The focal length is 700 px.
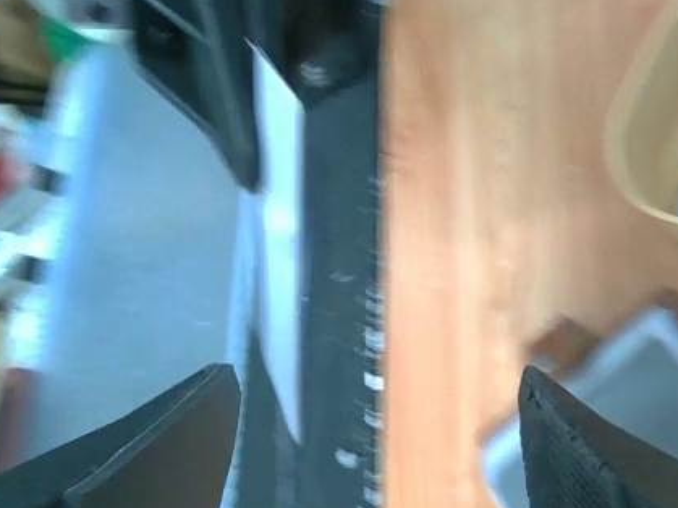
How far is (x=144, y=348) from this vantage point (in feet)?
1.793

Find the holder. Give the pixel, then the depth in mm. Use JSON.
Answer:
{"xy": [667, 393], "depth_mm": 227}

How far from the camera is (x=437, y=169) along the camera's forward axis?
374 millimetres

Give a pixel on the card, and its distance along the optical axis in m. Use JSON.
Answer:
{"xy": [275, 246], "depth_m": 0.163}

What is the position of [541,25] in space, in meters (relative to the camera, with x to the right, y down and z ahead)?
(0.103, -0.116, 0.351)

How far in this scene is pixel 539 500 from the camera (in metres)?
0.115

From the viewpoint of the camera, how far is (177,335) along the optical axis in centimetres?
51.6

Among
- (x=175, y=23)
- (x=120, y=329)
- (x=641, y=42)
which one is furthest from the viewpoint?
(x=120, y=329)

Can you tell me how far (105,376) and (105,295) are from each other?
8.2 centimetres

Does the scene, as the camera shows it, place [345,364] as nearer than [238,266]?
Yes

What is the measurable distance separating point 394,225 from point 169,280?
234 millimetres

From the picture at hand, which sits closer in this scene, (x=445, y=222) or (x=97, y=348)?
(x=445, y=222)

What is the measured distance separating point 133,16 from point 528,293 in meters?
0.193

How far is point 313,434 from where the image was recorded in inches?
14.95

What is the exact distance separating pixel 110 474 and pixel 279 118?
0.094m

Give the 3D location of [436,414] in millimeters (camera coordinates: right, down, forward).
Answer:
(46, 76, 322)

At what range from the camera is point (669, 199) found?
266 millimetres

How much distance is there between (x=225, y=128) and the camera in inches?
6.71

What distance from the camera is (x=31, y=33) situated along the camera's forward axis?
3235mm
